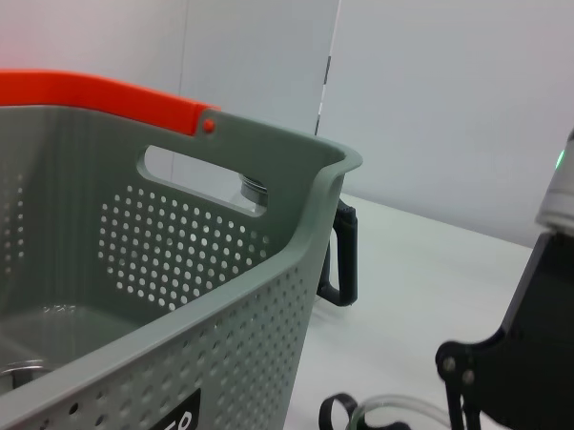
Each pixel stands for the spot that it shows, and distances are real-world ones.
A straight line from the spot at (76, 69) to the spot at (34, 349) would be 0.22 m long.
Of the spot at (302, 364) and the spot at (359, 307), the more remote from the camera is the spot at (359, 307).
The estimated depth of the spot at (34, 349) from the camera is 0.42 m.
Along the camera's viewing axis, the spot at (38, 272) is 0.45 m out.
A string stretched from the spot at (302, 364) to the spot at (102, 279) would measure 0.17 m.
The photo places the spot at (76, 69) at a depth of 0.46 m.
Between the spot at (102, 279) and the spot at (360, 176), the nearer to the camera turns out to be the spot at (102, 279).
